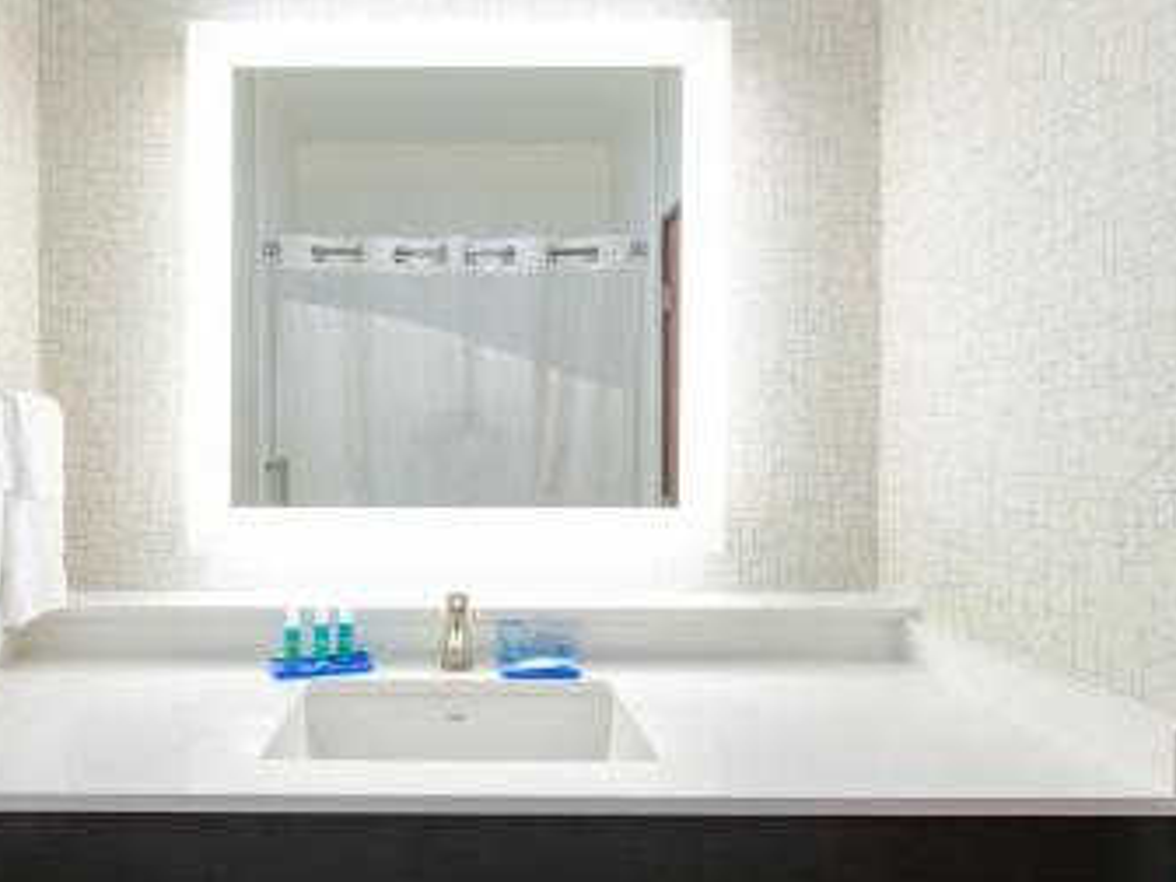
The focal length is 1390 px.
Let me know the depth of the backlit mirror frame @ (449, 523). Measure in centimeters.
About 220.3 cm from the camera.
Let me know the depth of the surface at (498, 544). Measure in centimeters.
About 219.3 cm from the camera.
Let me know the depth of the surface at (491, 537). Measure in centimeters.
About 219.7 cm from the camera.
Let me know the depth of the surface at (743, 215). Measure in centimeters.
About 213.8 cm from the camera.
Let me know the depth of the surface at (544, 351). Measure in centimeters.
About 221.8 cm from the camera.
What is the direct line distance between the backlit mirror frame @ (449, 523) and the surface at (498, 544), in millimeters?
The distance is about 85 mm.
